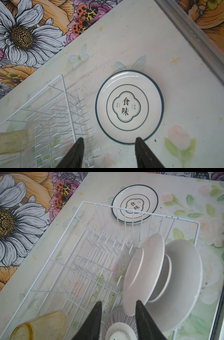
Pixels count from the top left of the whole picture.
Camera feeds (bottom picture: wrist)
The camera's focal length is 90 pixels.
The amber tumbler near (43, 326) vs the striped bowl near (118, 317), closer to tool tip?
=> The striped bowl
